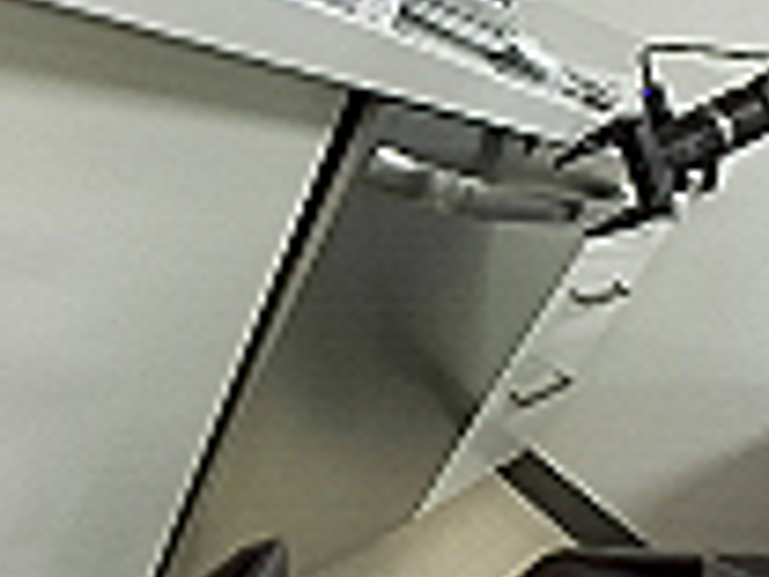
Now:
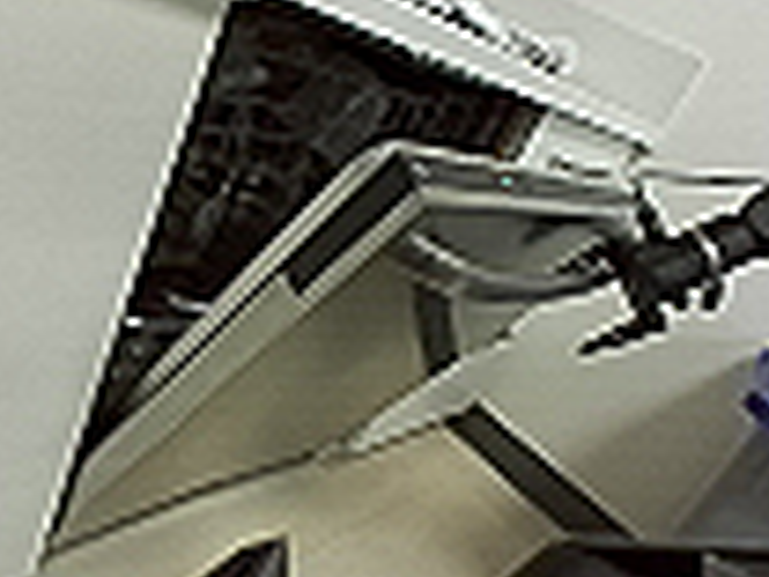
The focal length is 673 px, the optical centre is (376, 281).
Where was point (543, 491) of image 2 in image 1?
[608, 541]
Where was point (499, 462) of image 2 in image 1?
[561, 508]
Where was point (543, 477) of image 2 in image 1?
[607, 525]
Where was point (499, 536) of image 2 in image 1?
out of view
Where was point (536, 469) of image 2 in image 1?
[600, 517]
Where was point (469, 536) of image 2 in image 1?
out of view
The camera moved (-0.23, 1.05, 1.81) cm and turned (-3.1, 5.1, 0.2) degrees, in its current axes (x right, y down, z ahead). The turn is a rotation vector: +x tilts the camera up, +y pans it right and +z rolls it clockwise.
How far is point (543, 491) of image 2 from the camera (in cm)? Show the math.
In image 1: (608, 541)
Lens distortion: small
Without the rotation = (608, 541) rotated by (3.1, -5.1, -0.2) degrees = (540, 493)
Parallax in x = 540 - 543 = -3 px, too small to triangulate
Estimated depth ~ 159.7 cm
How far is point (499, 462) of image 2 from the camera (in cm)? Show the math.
In image 1: (561, 508)
Lens distortion: small
Without the rotation = (561, 508) rotated by (3.1, -5.1, -0.2) degrees = (496, 464)
Parallax in x = 496 - 499 = -3 px, too small to triangulate
Estimated depth ~ 165.4 cm
